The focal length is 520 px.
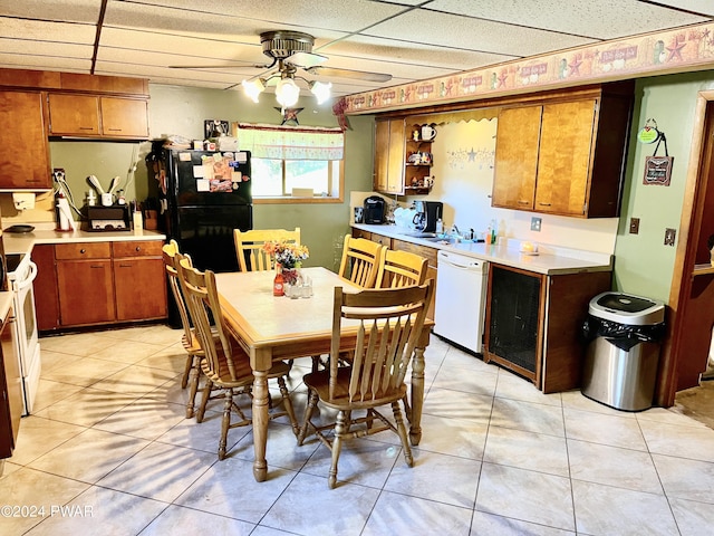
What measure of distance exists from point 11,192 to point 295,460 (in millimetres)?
3611

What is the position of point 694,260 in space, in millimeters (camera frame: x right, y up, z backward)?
(2112, 45, -3266)

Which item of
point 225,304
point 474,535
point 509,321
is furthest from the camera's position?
point 509,321

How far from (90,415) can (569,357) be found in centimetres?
312

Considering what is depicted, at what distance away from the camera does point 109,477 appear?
2.52 meters

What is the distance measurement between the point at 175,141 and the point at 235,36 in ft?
6.80

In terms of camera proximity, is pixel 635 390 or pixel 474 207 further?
pixel 474 207

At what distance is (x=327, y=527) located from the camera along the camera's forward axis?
2205 millimetres

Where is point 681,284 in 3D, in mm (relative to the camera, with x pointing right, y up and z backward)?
(2015, -101, -3244)

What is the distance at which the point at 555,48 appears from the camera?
305 cm

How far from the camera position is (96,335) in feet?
15.0

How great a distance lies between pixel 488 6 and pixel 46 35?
2.36 m

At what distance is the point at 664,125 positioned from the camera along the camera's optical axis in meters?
3.27

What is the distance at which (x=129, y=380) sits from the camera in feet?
11.9

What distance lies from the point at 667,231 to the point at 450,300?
1.67 metres

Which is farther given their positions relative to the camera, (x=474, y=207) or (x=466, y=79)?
(x=474, y=207)

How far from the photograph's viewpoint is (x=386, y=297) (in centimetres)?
220

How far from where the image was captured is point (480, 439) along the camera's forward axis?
9.69 feet

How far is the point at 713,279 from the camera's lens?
3600 mm

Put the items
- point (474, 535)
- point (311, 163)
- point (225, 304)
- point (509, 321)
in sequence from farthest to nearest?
point (311, 163) > point (509, 321) > point (225, 304) > point (474, 535)

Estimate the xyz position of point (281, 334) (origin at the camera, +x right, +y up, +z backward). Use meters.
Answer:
(-0.35, -0.30, -2.39)

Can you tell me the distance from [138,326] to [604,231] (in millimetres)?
4000

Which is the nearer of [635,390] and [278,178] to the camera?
[635,390]
